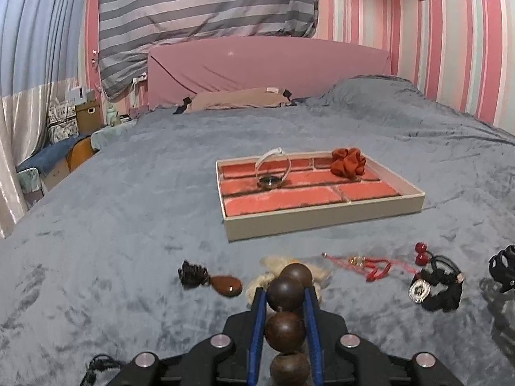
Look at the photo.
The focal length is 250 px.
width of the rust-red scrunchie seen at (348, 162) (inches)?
2.9 inches.

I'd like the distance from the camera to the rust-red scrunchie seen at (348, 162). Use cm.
48.8 centimeters.

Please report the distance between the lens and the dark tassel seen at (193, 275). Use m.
0.247 meters.

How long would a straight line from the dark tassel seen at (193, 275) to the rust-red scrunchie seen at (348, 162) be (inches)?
14.8 inches.

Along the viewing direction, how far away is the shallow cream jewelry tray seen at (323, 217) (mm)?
339 millimeters.

